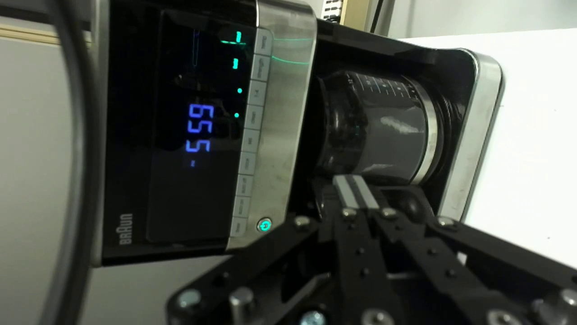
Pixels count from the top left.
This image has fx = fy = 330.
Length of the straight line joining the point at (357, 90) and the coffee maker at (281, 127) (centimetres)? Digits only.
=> 10.5
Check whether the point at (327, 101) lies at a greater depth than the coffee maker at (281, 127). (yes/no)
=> yes
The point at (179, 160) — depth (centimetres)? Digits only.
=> 21.1
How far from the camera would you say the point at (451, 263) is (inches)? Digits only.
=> 3.7
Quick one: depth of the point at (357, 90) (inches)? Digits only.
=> 11.9
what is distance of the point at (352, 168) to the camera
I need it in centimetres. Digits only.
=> 30.0
